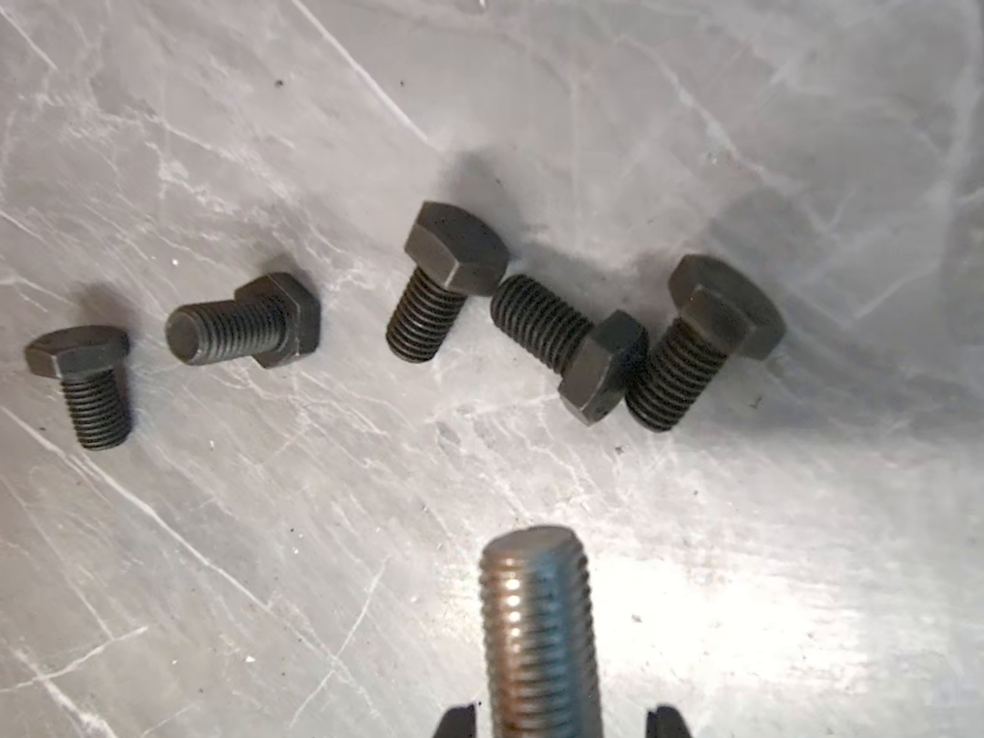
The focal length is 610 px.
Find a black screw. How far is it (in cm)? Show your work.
Position in the image: (75, 354)
Endpoints: (76, 327), (80, 444)
Size in the image = sqrt((80 - 76)^2 + (444 - 327)^2) = 117 px
True size: about 3.4 cm
Depth = focal length * true size / size in the image = 610 * 3.4 / 117 = 17.7 cm
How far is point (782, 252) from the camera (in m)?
0.129
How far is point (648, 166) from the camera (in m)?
0.134
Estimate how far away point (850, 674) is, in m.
0.142
